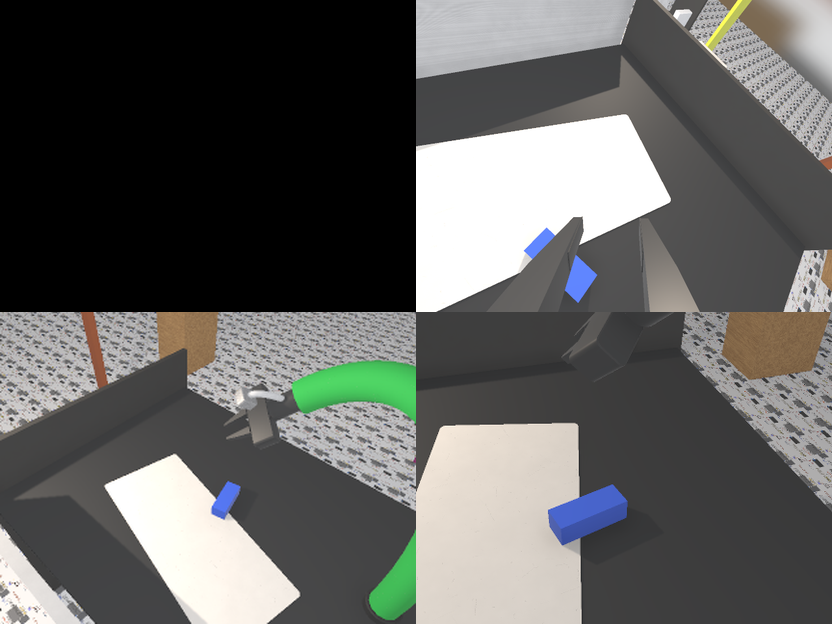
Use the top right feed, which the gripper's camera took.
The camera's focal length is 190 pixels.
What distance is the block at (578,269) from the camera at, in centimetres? About 30.5 cm from the camera.
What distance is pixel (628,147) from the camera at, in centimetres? About 49.5 cm from the camera.
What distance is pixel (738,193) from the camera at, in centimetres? About 55.3 cm from the camera.
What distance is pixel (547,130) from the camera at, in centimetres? About 44.0 cm from the camera.
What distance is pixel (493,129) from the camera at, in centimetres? About 40.2 cm from the camera.
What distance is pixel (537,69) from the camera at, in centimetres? About 51.6 cm from the camera.
